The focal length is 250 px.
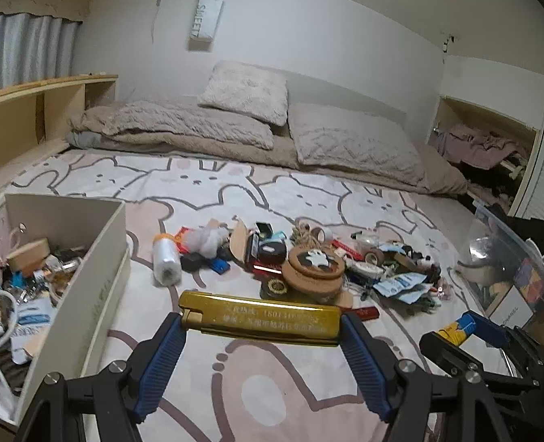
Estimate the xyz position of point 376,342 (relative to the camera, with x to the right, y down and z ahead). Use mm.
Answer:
(42, 47, 84)

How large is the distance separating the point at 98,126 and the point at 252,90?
0.658m

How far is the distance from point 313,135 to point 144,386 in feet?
3.445

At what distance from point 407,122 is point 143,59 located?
160.5 centimetres

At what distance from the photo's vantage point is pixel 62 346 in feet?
0.417

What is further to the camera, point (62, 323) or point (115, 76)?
point (115, 76)

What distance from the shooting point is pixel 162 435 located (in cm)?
15.1

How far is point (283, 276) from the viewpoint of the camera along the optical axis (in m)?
0.367

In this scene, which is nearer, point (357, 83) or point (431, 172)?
point (431, 172)

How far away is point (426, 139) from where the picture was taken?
1.441 m

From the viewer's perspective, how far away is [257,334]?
0.104 meters

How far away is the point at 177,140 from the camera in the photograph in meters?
0.836

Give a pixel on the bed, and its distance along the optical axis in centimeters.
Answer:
(262, 438), 17.3 centimeters

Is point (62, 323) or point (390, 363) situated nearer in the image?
point (390, 363)

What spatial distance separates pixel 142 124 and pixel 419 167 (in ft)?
4.042

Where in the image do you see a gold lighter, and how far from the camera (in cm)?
(259, 318), 10.6 cm

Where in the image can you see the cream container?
[72,297]

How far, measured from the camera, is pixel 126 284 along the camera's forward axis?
1.045 feet

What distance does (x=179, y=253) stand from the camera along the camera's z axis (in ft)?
1.247

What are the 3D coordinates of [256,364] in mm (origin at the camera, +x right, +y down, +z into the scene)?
(-17, 165, 253)
